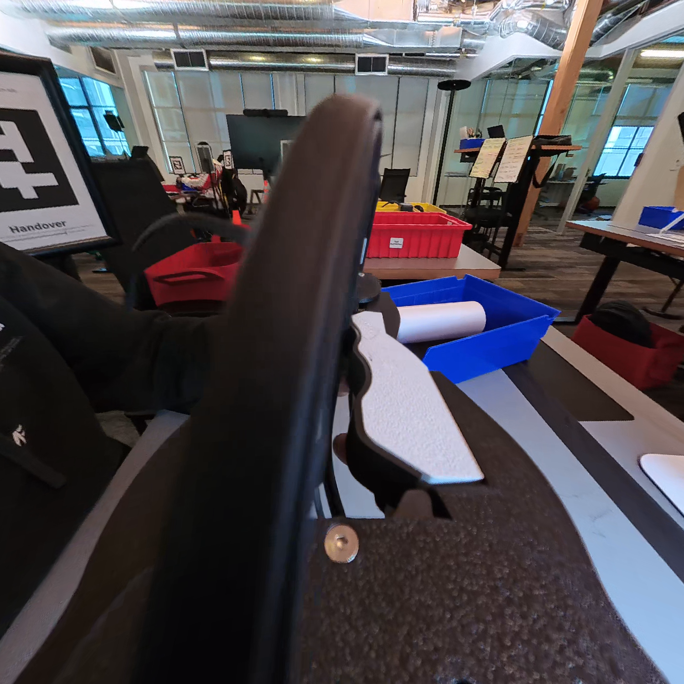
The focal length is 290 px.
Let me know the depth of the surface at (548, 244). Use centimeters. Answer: 439.8
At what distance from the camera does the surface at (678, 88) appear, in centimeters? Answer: 326.9
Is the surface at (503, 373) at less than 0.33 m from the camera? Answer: no
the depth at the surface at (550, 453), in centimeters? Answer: 36.4
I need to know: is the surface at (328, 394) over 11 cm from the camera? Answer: no
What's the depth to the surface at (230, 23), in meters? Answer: 4.090
